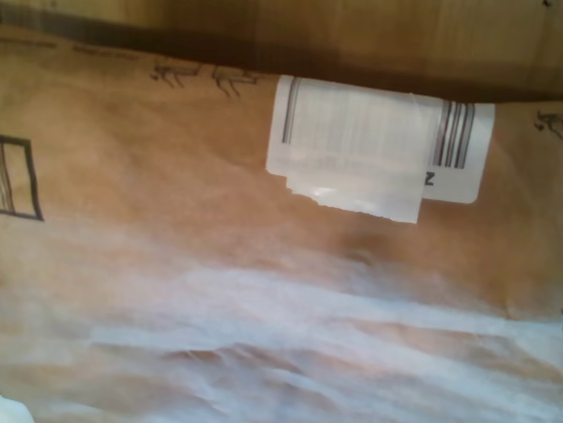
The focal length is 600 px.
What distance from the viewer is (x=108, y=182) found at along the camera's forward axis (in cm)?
24.0

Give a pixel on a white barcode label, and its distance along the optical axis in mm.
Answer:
(371, 147), 212 mm

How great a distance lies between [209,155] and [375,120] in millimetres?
62

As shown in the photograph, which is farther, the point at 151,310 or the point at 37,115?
the point at 151,310

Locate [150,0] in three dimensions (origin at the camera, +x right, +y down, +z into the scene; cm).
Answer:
(-6.6, -10.6, 30.9)

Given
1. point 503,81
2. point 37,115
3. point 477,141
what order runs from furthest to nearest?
point 503,81
point 37,115
point 477,141

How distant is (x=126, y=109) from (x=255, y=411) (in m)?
0.18

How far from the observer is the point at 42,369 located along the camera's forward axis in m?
0.36

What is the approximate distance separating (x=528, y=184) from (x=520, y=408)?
11.2cm

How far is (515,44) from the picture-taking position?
10.49 inches

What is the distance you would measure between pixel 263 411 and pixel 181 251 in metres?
0.12

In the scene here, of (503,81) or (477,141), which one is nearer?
(477,141)

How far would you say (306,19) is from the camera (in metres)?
0.29

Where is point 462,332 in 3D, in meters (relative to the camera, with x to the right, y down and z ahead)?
(0.073, 0.049, 0.245)

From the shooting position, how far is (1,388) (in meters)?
0.40

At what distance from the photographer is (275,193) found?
22.3 centimetres

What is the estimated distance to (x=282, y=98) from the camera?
21.7cm

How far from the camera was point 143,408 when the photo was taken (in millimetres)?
357
